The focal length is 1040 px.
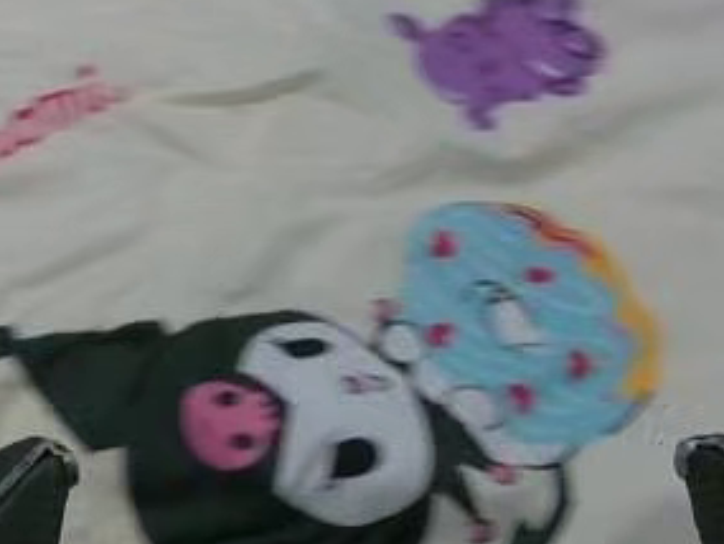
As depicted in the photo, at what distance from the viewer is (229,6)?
0.573m

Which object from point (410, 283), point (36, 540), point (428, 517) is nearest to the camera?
point (36, 540)

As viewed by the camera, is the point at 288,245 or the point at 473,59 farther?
the point at 473,59

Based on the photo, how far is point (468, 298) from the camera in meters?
0.472

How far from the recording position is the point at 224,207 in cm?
49.1

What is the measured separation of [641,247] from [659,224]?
0.060ft

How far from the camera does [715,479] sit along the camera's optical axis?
10.8 centimetres

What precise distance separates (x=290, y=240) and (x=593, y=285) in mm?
139

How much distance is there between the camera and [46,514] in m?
0.101

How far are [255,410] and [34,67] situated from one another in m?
0.227

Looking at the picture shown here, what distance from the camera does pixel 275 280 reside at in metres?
0.467

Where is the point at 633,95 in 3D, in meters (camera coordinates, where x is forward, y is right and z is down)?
(0.566, 0.141, -0.091)

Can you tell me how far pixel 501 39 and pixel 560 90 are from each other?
0.045m

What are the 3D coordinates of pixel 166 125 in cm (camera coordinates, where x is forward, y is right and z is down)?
(51.9, -9.7, -7.1)

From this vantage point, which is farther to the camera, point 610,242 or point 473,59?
point 473,59

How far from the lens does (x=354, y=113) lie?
53.7cm

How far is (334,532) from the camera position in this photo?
16.12 inches

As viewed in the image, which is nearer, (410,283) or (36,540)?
(36,540)

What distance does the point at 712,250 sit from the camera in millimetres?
504

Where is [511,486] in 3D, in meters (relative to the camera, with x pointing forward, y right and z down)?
(0.414, 0.059, 0.086)

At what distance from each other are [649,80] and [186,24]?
0.807 feet

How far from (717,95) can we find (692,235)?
10.1 centimetres

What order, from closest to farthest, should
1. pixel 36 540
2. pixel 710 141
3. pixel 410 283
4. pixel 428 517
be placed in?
1. pixel 36 540
2. pixel 428 517
3. pixel 410 283
4. pixel 710 141
